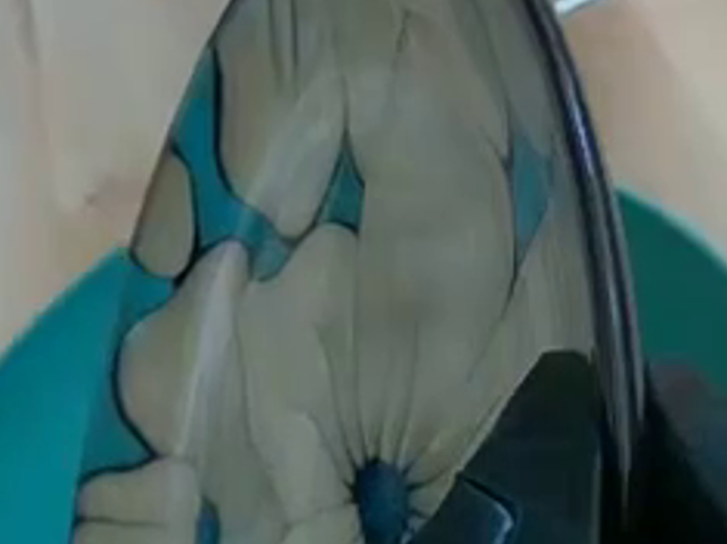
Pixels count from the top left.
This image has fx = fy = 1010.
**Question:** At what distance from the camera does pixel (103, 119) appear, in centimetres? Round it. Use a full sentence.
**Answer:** The z-distance from the camera to pixel (103, 119) is 40 centimetres.

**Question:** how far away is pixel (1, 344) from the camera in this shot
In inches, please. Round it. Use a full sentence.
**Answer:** In camera coordinates, pixel (1, 344) has a depth of 14 inches.

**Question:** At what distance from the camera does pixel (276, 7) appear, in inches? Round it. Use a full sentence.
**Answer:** Looking through the camera, pixel (276, 7) is about 7 inches away.

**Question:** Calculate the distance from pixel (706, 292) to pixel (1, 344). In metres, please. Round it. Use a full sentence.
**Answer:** The Euclidean distance from pixel (706, 292) to pixel (1, 344) measures 0.23 metres.

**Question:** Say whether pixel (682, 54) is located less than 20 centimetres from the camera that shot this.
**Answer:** No.

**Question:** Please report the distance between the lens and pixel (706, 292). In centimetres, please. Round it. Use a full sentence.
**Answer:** The camera is separated from pixel (706, 292) by 26 centimetres.

